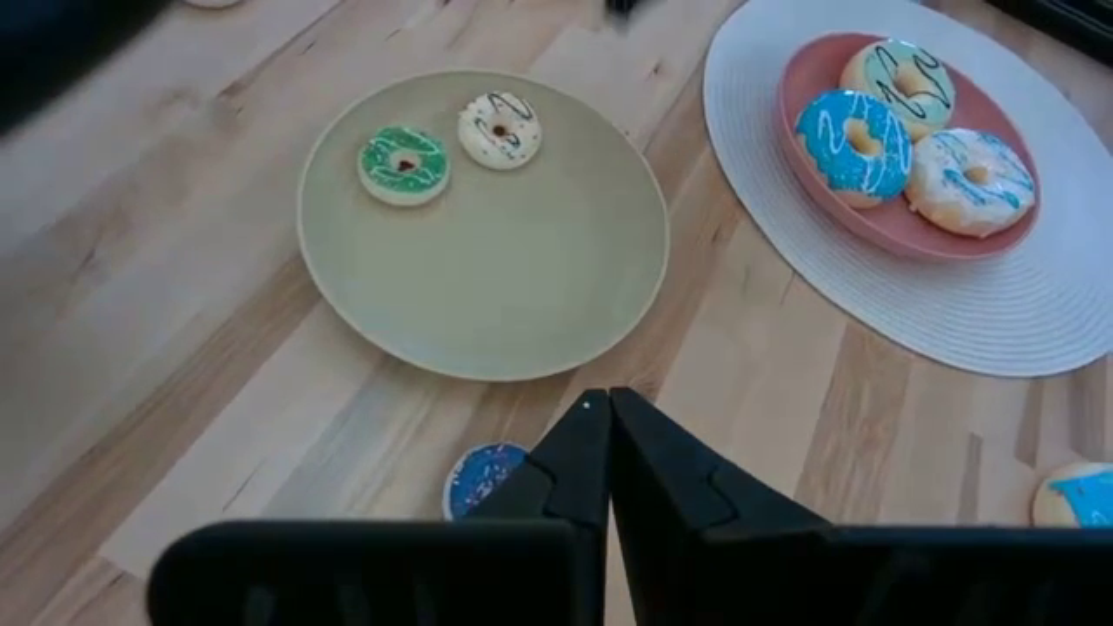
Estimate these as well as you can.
Perspective aside, which is smaller, the tiny cream donut at (499,127) or the tan plate at (496,280)?
Answer: The tiny cream donut
In the picture, would the tiny blue donut at (853,136) be moved right or left to get to the tiny green donut at (404,159)?
Answer: Left
In the image, to move the tiny blue donut at (853,136) to the tan plate at (496,280), is the direction down or up?
Answer: Down
Which horizontal direction in the frame leads the tan plate at (496,280) to the tiny blue donut at (853,136)?
Answer: Right
